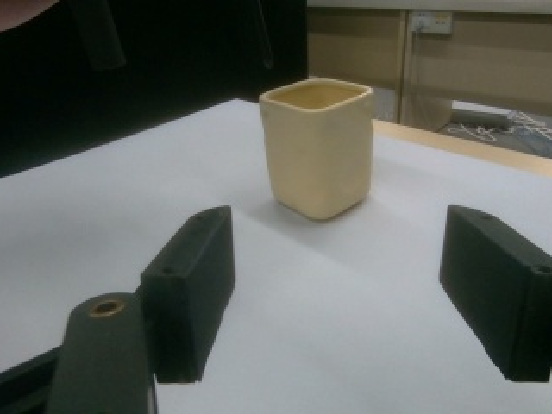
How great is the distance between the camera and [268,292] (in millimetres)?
283

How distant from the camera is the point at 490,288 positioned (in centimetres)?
7.8

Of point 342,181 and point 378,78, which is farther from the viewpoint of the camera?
point 378,78

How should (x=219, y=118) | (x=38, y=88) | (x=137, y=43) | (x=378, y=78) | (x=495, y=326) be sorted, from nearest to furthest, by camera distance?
(x=495, y=326), (x=219, y=118), (x=38, y=88), (x=137, y=43), (x=378, y=78)

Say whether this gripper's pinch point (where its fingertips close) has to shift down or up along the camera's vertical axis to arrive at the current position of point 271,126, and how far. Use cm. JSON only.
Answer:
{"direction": "up", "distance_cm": 7.7}

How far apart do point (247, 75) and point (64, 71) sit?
0.501 m

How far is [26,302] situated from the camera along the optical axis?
30.3 cm

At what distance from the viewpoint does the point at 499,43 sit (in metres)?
1.371

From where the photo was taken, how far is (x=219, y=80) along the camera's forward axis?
1.011m

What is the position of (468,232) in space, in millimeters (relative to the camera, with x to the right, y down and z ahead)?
(46, 6, 87)

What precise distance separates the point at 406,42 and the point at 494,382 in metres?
1.679

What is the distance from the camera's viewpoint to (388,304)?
26.0cm

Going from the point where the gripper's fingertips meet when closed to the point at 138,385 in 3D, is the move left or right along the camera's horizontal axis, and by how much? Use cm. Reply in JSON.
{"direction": "left", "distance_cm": 3.5}

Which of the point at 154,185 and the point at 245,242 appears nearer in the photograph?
the point at 245,242

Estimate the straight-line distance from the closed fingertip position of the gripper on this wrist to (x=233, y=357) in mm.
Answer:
162

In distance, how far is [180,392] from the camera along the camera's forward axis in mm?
224

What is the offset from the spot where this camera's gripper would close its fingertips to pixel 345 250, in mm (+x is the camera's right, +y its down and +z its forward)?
(42, 31, 202)

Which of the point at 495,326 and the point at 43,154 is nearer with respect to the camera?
the point at 495,326

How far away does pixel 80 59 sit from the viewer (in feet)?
2.430

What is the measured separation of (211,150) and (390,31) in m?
1.444

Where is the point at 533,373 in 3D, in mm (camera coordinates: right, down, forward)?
(51, 33, 70)

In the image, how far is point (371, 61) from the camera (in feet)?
5.745

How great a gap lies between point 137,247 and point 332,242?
175 mm

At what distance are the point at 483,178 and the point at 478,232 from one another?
0.355 m

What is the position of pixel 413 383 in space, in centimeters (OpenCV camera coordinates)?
(7.9, 10.2, 20.9)

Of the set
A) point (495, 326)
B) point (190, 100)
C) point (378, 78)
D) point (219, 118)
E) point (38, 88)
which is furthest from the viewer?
point (378, 78)

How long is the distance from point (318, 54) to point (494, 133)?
1.081 m
